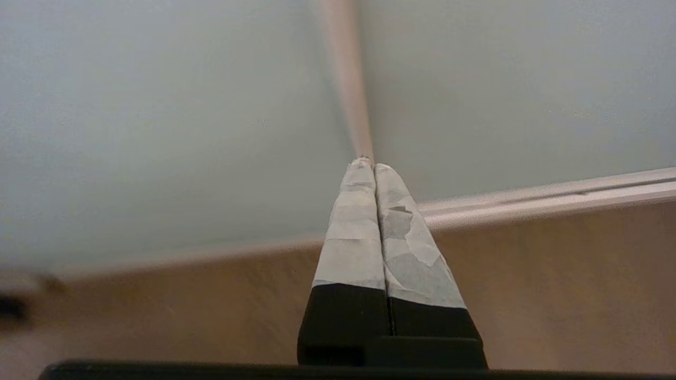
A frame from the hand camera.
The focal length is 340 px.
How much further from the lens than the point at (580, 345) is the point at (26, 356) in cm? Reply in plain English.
I'd say 12.0 cm.

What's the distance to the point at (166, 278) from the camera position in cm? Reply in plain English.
Estimated at 86.0 cm.

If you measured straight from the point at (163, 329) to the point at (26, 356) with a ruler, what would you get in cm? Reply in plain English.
About 35.0 cm, straight-line.

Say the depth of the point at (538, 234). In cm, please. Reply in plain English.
The camera is 79.3 cm from the point at (538, 234).

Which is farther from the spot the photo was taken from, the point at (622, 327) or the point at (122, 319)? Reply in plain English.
Farther: the point at (122, 319)

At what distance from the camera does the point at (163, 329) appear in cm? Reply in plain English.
Roughly 81.8 cm.

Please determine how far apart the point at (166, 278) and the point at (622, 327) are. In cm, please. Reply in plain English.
Close to 105.3 cm.

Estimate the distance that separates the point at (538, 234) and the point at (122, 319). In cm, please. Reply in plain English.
It's about 102.7 cm.

